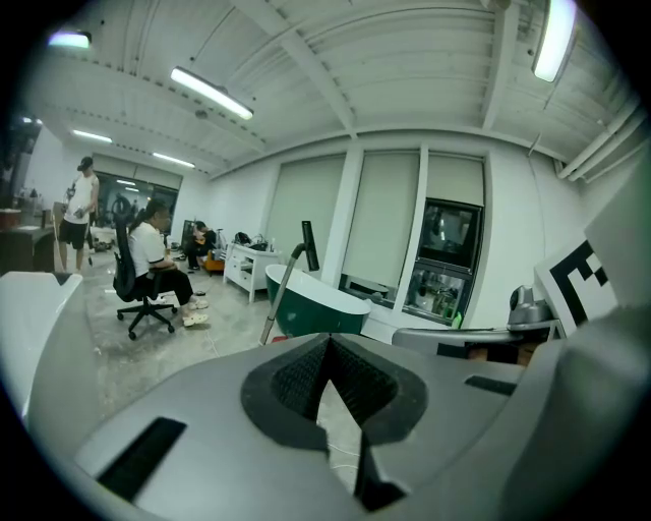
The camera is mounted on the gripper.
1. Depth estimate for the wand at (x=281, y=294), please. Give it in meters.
0.723 meters
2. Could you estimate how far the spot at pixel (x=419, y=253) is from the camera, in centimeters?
175.7 centimeters
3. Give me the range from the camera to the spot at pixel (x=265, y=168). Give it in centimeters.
291.3 centimeters
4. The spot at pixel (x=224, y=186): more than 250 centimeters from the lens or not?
Yes
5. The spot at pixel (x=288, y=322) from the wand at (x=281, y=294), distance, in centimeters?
92.8 centimeters
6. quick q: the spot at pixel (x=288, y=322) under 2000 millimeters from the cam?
Yes
